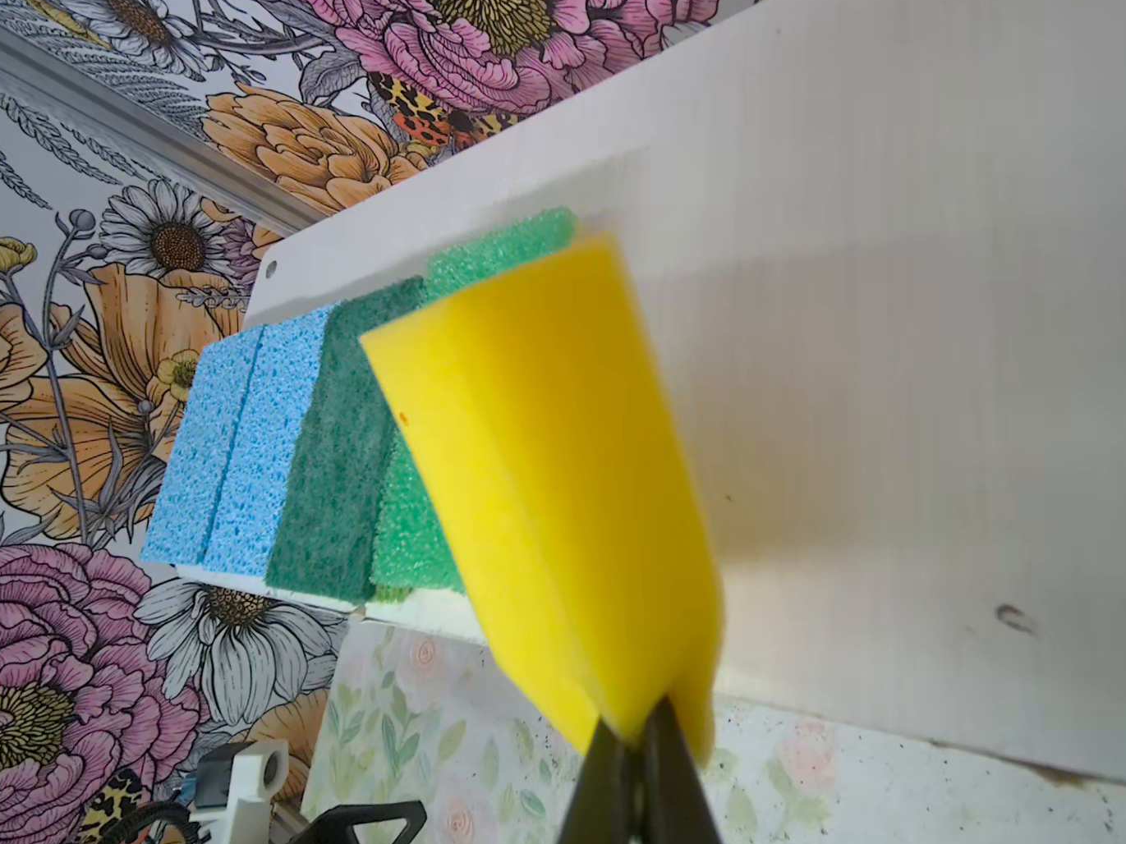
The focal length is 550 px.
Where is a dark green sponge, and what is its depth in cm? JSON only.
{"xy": [319, 561], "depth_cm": 20.6}
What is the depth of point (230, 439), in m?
0.28
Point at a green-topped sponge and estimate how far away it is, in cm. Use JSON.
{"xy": [412, 561], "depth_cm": 17.7}
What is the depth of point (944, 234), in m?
0.13
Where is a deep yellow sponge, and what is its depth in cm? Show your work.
Location: (489, 346)
Edge pixels: (483, 283), (654, 706)
Apparent size = √((654 − 483)² + (706 − 283)²) = 456 px
Physical size ≈ 6.0 cm
Distance from the camera = focal length × physical size / apparent size = 550 × 6.0 / 456 = 7.2 cm
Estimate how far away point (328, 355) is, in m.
0.25
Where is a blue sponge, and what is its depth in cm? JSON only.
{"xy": [193, 479], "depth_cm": 29.5}
